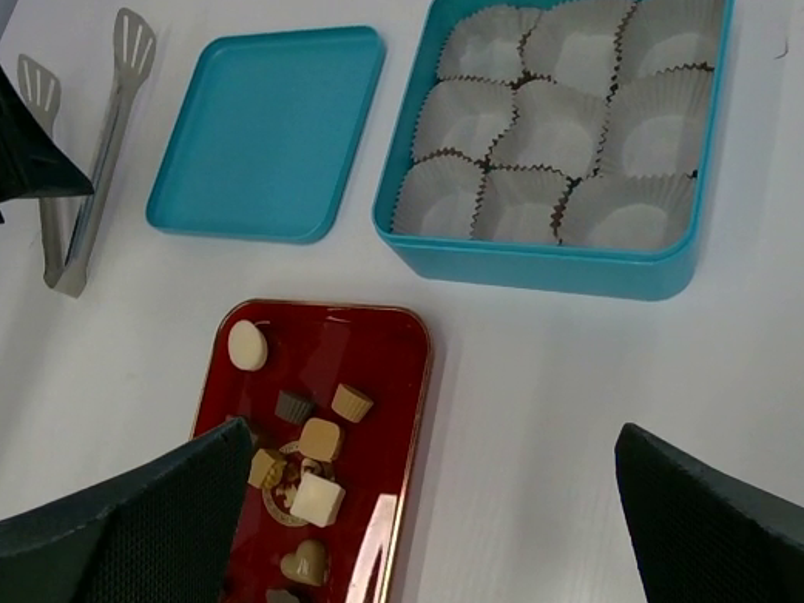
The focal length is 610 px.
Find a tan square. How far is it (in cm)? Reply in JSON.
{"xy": [321, 438], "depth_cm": 38.5}
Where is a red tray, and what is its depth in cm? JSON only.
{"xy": [372, 349], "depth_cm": 40.1}
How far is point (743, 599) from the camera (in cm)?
8.8
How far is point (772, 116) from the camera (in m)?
0.351
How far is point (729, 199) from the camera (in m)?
0.346
